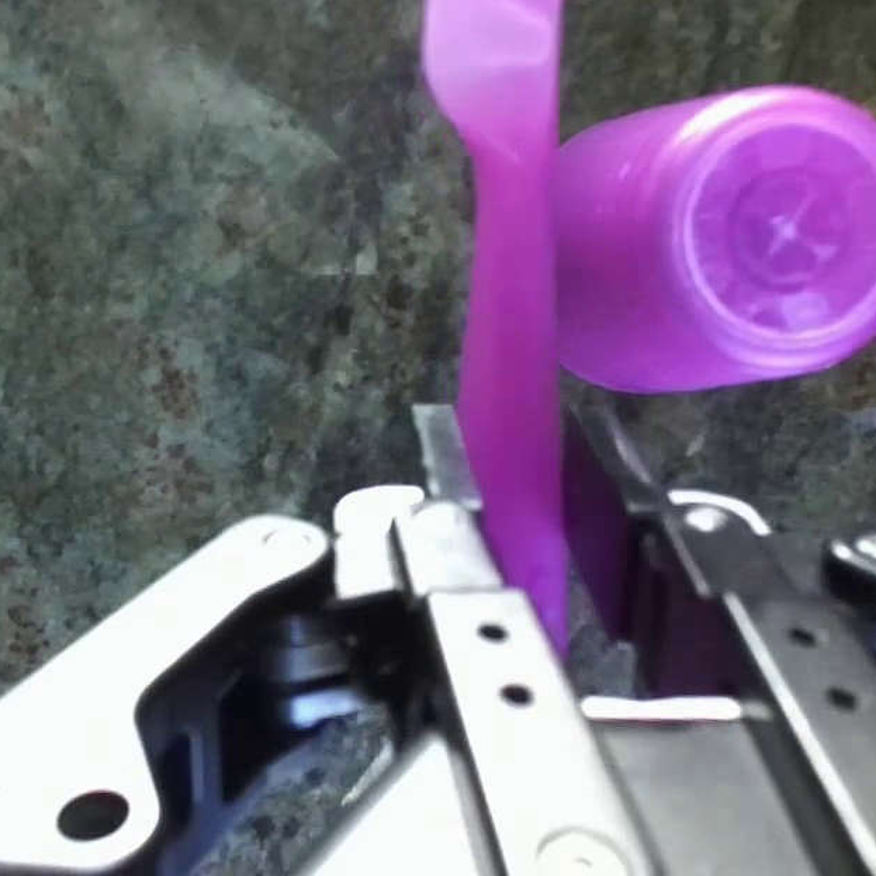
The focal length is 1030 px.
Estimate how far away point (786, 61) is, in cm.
28.2
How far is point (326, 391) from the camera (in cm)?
28.4
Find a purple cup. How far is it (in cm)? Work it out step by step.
Location: (740, 227)
Opposite edges: (712, 97), (754, 379)
Size in pixels = √((754 − 712)² + (379 − 97)²) = 285 px
Real size ≈ 5.7 cm
Depth = focal length × real size ÷ size in pixels = 1030 × 5.7 ÷ 285 = 20.6 cm
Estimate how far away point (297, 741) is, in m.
0.122
